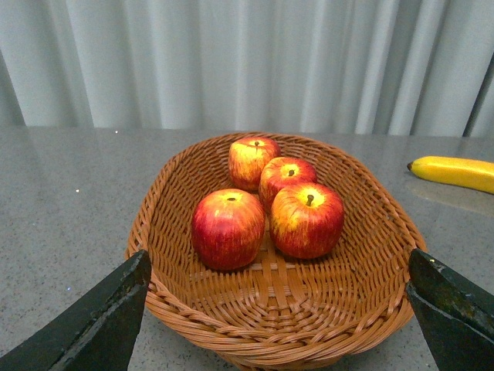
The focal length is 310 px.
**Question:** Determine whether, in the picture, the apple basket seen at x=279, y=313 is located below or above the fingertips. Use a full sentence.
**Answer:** In the picture, the apple basket seen at x=279, y=313 is below the fingertips.

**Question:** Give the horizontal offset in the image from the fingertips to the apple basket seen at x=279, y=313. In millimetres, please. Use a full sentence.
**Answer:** Lining my fingers up with the apple basket seen at x=279, y=313 takes a sideways move of 17 mm to the right.

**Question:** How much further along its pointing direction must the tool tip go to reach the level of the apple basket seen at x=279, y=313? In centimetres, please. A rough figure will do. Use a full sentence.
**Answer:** Projected onto the approach axis, the distance from the fingertips to the apple basket seen at x=279, y=313 comes to 9 cm.

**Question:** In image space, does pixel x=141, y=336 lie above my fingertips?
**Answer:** No.

